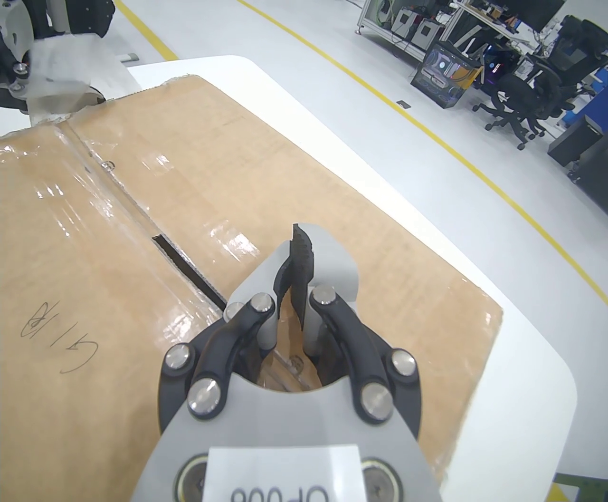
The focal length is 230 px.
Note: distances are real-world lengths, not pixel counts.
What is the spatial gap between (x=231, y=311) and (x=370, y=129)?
6.314 feet

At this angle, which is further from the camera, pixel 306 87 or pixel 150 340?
pixel 306 87

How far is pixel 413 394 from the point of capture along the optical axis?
0.061 meters

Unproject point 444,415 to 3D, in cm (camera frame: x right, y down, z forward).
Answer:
(7.1, 7.9, 9.9)

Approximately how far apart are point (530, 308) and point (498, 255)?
339mm

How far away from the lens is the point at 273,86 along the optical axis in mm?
532

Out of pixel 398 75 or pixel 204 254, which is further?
pixel 398 75

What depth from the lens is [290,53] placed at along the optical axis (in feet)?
6.686

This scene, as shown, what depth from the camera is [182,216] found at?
12.6 cm

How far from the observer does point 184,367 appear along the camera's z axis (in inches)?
2.67

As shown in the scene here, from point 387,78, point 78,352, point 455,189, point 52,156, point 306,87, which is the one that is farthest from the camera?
point 387,78

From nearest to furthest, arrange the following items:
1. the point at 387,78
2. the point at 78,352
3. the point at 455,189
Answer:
the point at 78,352 < the point at 455,189 < the point at 387,78

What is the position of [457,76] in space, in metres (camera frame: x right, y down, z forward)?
(1.608, -1.640, 2.019)

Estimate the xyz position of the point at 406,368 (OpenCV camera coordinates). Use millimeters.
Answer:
(34, 37, 66)

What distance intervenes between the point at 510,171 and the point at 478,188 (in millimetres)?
658

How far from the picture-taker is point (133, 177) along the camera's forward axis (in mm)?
132

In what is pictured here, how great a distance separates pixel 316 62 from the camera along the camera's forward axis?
6.732ft

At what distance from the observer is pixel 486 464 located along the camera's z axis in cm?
23.3

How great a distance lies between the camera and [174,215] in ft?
0.412

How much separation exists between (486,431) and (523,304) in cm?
142.8

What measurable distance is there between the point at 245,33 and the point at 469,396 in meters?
2.940

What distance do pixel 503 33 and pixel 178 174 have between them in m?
3.347

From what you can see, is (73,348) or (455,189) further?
(455,189)
